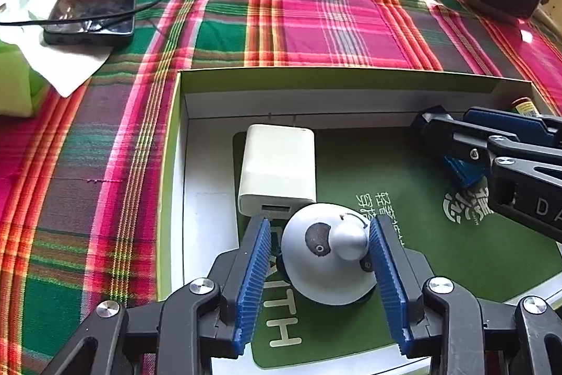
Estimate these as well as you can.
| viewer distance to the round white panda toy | 11.3 cm |
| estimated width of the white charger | 3.2 cm |
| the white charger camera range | 14.2 cm |
